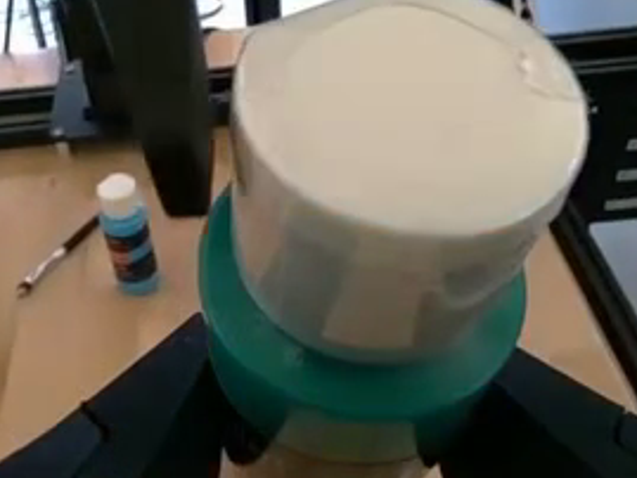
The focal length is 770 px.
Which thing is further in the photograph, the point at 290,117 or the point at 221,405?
the point at 221,405

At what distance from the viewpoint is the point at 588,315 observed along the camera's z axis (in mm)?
578

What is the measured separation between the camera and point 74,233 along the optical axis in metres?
0.626

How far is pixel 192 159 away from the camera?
0.212 ft

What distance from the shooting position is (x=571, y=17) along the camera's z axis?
2.515 metres

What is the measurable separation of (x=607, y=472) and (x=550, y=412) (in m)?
0.011

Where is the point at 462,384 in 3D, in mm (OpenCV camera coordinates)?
(13, 14, 73)

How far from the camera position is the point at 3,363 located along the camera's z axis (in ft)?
1.769

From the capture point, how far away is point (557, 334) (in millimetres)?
565

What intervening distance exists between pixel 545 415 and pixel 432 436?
11mm

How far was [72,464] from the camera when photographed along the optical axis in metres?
0.062

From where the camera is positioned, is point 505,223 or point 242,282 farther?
point 242,282

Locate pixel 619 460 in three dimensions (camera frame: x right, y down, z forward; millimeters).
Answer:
(25, 19, 68)

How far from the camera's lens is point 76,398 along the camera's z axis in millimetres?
520

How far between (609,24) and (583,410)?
8.703 feet

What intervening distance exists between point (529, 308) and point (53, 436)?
546 mm

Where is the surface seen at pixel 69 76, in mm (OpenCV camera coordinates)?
(-251, -163, 747)

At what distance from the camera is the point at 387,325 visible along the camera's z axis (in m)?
0.064

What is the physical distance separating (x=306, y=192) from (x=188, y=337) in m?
0.046

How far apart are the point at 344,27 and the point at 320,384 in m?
0.032

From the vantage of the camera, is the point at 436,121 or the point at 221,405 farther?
the point at 221,405
